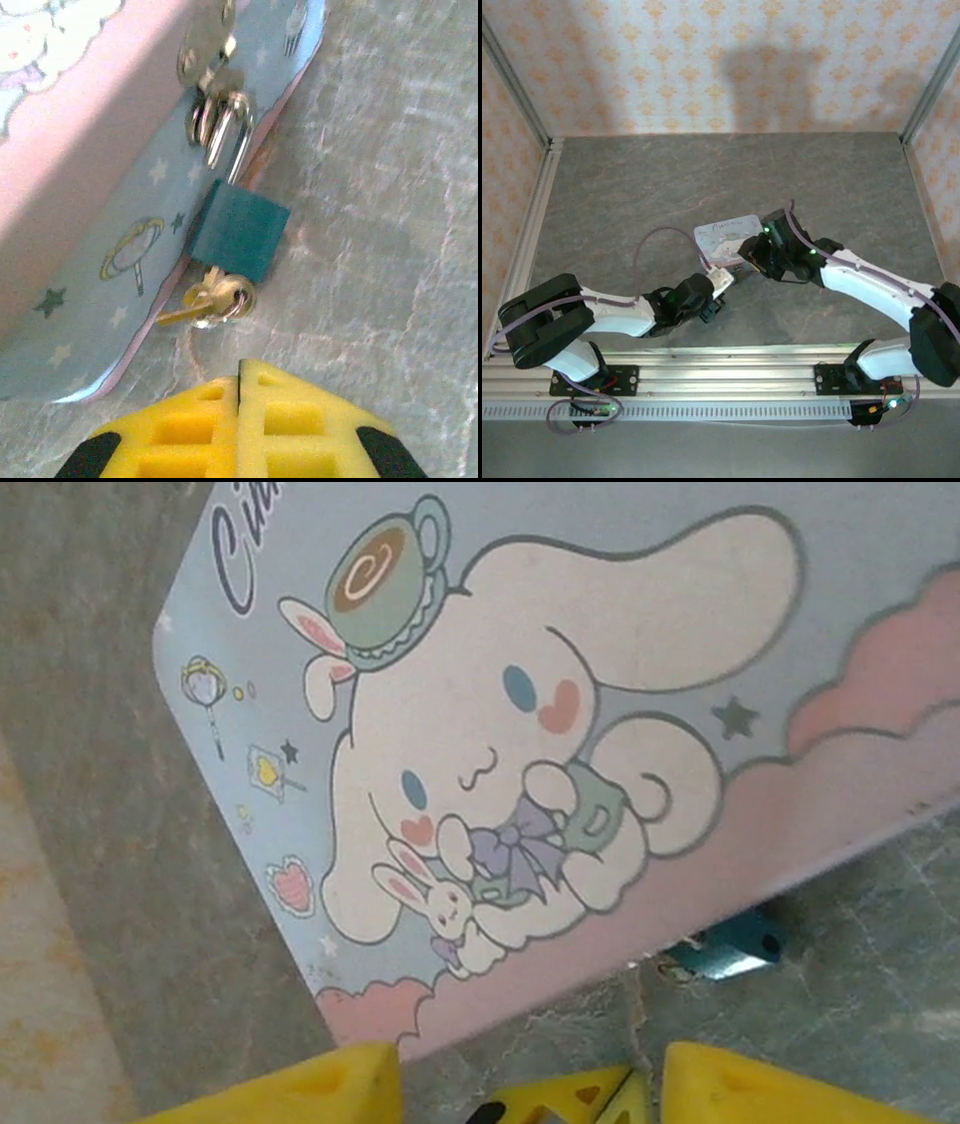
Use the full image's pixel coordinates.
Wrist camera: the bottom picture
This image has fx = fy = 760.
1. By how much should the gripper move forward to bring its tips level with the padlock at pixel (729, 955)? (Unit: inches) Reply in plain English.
About 3 in, forward only.
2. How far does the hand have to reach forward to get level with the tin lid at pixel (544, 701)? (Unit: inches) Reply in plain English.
Estimated 2 in.
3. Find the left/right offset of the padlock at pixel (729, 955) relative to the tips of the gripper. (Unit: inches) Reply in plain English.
It's 2 in to the right.
